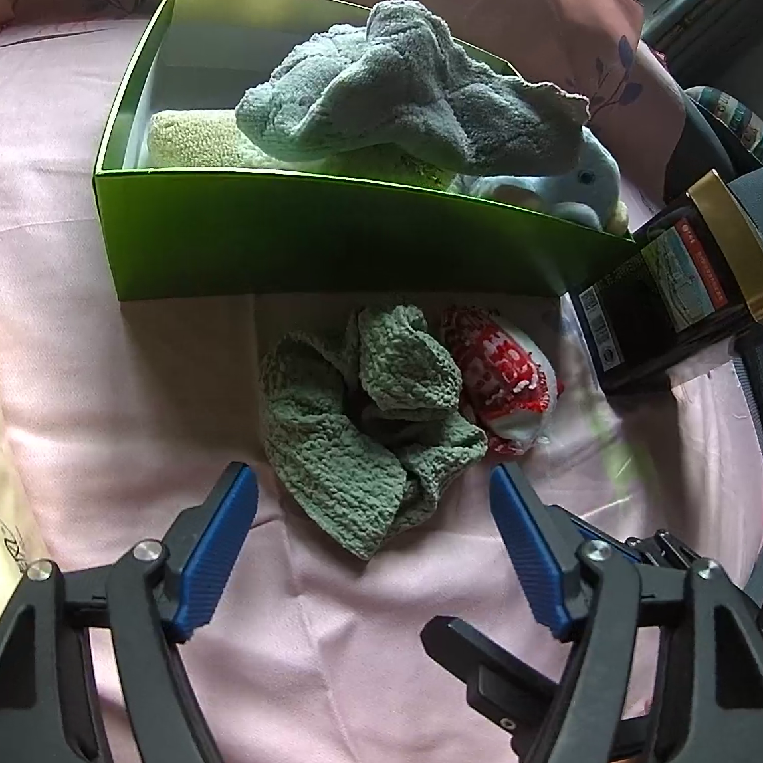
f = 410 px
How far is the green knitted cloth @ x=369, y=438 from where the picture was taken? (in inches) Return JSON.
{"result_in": 5.8}

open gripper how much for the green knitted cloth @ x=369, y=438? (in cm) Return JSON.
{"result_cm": 7.4}

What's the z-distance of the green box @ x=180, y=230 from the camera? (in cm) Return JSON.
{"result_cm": 11.7}

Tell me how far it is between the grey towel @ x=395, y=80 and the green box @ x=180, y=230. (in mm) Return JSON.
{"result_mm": 87}

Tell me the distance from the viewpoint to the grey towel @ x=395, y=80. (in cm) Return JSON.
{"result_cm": 11.3}

